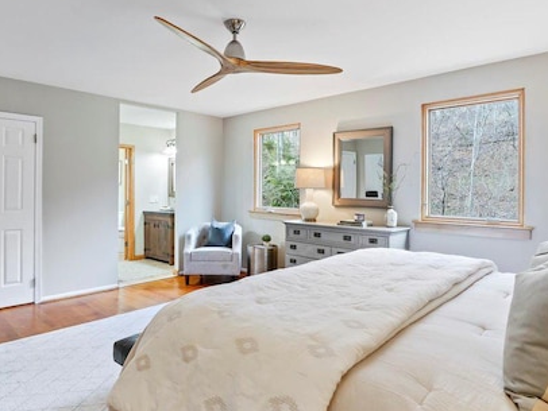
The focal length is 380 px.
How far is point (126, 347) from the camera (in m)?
2.080
